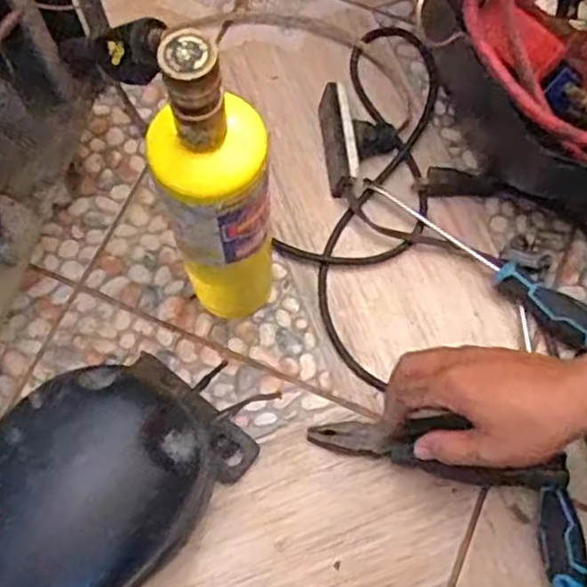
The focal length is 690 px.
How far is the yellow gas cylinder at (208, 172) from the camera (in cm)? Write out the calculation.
Opposite edges: (204, 35), (209, 312)
True size: about 19.5 cm
Size in the image = sqrt((209 - 204)^2 + (312 - 35)^2) = 277 px
Depth = focal length * true size / size in the image = 690 * 19.5 / 277 = 48.6 cm
